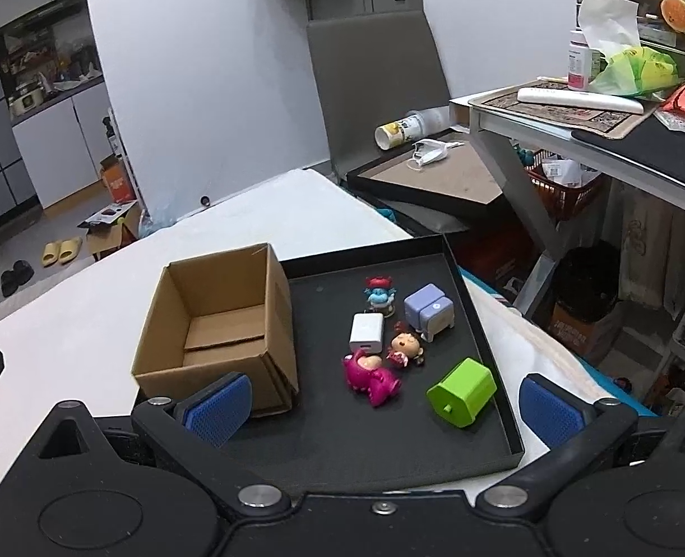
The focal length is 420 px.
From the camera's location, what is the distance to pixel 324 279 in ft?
1.998

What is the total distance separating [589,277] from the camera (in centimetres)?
77.0

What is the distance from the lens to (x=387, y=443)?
39.2 cm

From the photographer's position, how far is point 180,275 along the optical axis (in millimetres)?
535

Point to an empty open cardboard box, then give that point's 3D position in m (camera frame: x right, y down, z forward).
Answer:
[217, 330], at (-0.170, 0.070, 0.547)

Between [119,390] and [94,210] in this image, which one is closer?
[119,390]

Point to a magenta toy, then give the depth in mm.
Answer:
[369, 379], 430 mm

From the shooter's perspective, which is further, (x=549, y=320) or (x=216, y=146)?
(x=216, y=146)

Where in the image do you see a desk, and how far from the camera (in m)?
[671, 155], 0.307 m

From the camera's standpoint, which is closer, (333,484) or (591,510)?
(591,510)

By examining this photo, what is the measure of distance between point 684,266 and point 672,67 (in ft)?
1.115

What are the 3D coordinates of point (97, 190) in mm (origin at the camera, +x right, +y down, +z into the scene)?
(-1693, -593, 2477)

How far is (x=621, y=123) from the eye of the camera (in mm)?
373

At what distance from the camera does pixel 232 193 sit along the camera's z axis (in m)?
1.869

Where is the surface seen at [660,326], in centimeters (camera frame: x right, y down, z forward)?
(76.8, 11.8, 79.7)

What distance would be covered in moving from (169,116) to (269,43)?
527 millimetres

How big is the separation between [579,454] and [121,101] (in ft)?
5.926

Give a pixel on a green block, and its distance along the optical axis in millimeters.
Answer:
(462, 392), 367 millimeters

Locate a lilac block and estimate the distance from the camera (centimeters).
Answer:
(429, 310), 46.5 centimeters

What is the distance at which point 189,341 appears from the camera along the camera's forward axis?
0.537m

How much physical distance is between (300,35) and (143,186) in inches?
37.37

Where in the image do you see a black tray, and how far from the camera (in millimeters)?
[372,443], 395 millimeters

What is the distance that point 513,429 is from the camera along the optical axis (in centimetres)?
35.0
